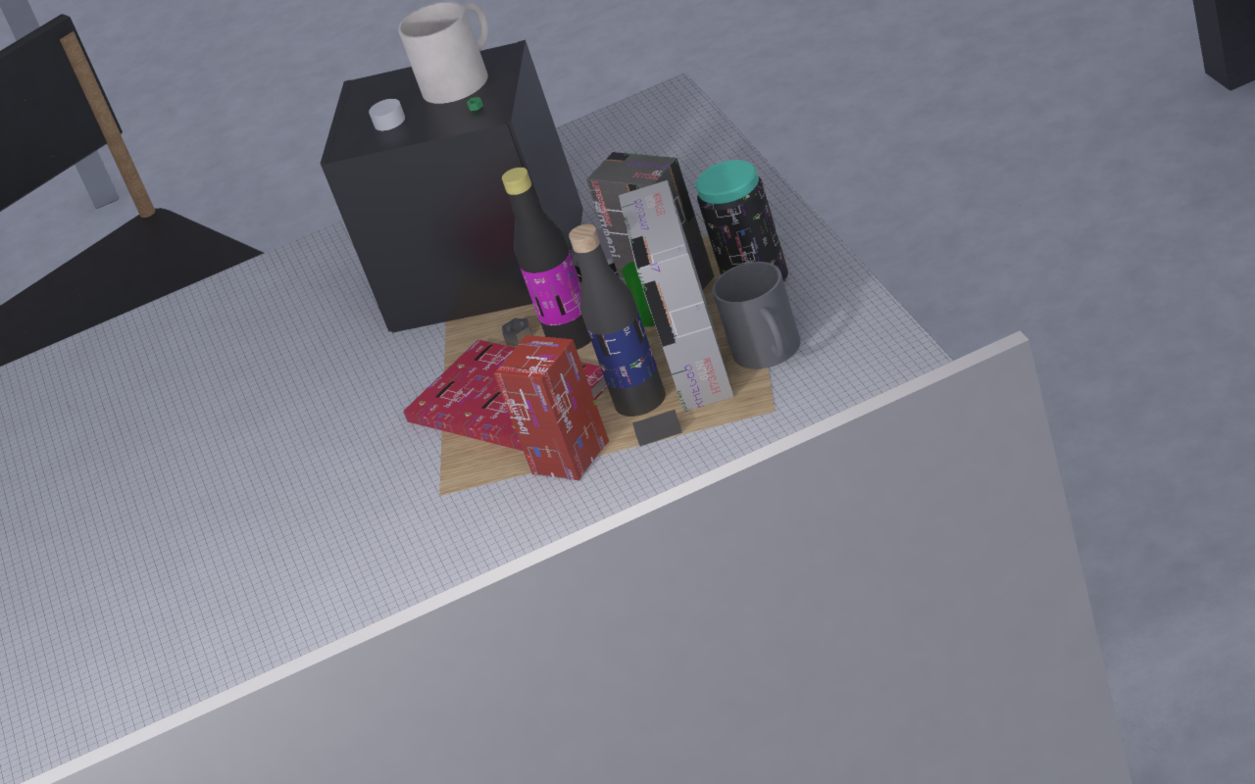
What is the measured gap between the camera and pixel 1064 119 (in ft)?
15.551

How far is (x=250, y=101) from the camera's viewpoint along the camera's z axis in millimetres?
5764

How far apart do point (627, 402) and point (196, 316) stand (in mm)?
737

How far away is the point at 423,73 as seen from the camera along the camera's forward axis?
3023mm

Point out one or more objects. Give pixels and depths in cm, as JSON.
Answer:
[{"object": "box", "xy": [675, 296], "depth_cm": 274.5}, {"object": "mug", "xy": [756, 315], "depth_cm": 281.4}]

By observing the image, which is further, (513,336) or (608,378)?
(513,336)

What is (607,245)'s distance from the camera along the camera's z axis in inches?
121.75

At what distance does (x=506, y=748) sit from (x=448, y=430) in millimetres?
502

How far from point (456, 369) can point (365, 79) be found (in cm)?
40.8

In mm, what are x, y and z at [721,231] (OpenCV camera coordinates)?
(107, -184, 2919)

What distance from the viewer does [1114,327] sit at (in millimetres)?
4181

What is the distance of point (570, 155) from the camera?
337.3 centimetres

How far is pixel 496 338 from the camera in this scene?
10.040 ft

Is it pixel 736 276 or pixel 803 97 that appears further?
pixel 803 97

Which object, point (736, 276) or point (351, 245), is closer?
point (736, 276)

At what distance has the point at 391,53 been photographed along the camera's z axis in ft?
18.896

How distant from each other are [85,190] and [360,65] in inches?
26.53

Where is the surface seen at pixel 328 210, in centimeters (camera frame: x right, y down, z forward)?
(-61.5, -37.5, 525.0)
